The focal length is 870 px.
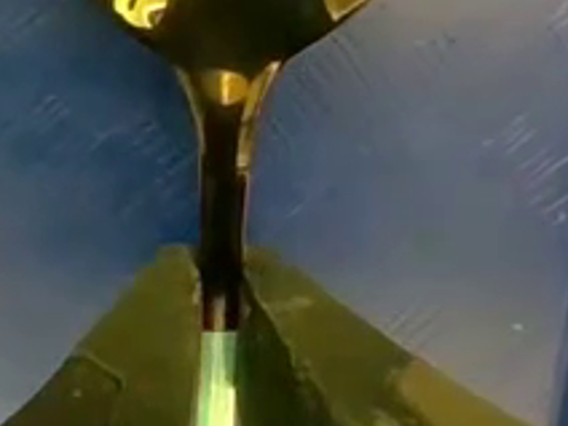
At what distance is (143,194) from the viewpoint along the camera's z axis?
110 mm

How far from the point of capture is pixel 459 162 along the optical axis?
0.371ft

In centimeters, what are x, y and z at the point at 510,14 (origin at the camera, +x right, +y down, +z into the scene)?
(2.6, -2.4, 10.7)

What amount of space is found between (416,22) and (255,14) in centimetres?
2.3

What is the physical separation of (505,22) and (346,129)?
22mm

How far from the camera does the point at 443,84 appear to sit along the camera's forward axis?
0.360 ft

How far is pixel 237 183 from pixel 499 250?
0.037 m

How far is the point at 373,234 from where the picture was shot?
11.5 cm

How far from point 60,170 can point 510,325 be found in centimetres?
6.2

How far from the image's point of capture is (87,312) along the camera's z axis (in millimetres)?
115

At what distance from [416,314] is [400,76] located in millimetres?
32

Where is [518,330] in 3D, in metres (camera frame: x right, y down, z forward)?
(0.030, 0.015, 0.121)

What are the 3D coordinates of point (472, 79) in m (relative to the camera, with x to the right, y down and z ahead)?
(0.022, -0.016, 0.110)

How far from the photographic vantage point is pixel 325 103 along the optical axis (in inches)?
4.29

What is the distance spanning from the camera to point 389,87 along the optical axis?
109mm

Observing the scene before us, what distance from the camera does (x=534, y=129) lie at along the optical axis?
0.369 feet

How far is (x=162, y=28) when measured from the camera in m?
0.092
